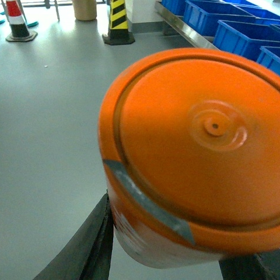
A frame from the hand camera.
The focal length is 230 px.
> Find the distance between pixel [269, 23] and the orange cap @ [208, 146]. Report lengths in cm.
238.4
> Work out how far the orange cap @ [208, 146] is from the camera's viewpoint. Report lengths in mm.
74
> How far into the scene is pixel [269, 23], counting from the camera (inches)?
77.8
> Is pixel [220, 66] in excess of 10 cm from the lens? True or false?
False
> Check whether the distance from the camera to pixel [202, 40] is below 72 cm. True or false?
False
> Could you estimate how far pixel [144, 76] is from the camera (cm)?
7.2
